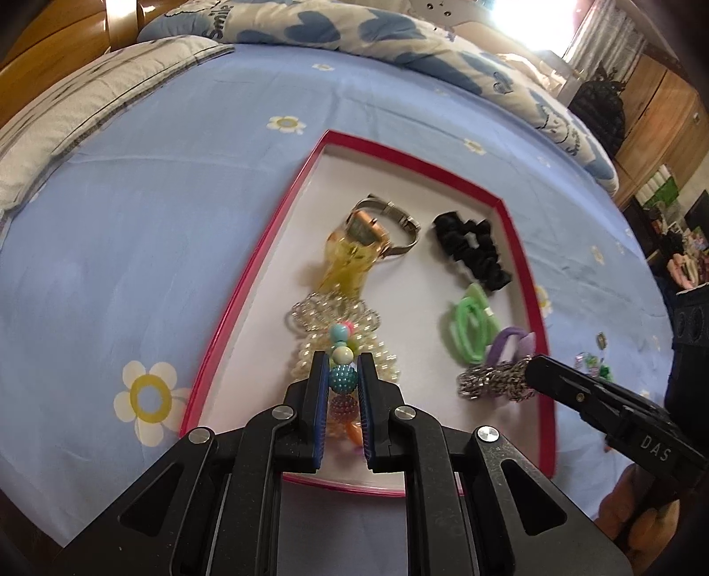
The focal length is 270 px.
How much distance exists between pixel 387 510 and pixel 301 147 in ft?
1.01

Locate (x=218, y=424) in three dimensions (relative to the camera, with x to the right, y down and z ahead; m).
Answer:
(-0.061, 0.066, 0.115)

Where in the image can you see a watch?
(381, 222)

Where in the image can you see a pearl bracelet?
(310, 350)

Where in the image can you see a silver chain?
[492,381]

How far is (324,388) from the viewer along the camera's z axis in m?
0.10

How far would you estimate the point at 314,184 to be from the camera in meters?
0.23

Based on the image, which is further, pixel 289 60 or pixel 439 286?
pixel 289 60

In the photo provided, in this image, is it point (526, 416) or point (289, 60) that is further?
point (289, 60)

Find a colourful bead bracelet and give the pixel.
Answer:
[342, 377]

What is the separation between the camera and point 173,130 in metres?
0.23

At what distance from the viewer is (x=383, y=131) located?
318mm

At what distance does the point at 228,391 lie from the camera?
0.12 meters

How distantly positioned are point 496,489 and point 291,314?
130 millimetres

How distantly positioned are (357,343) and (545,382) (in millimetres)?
112

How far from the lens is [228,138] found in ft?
0.79

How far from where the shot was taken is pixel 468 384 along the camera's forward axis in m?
0.16

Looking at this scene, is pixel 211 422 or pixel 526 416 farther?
pixel 526 416

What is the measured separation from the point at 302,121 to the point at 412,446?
34.2cm

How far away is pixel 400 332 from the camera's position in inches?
6.75

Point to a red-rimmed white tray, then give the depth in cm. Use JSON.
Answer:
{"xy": [248, 306], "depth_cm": 15.2}

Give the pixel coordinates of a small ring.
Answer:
(601, 340)

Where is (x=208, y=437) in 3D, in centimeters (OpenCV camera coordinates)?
(-3.9, 4.2, 6.4)
